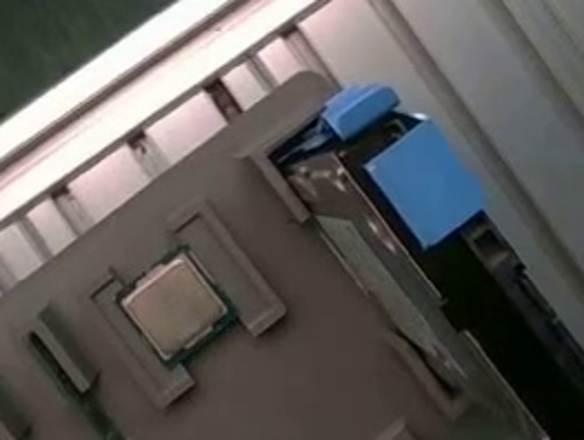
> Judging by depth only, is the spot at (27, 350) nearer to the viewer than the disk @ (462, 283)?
no
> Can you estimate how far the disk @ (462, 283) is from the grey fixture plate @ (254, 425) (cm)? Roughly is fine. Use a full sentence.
The estimated distance from the disk @ (462, 283) to the grey fixture plate @ (254, 425) is 17 cm.
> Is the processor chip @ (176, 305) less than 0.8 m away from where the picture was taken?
yes
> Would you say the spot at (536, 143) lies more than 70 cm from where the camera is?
no
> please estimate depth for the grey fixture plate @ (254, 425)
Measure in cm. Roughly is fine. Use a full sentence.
From the viewpoint of this photo, the grey fixture plate @ (254, 425) is 37 cm away.
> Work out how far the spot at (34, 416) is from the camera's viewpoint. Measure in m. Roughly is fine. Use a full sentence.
From the viewpoint of this photo, the spot at (34, 416) is 0.36 m away.
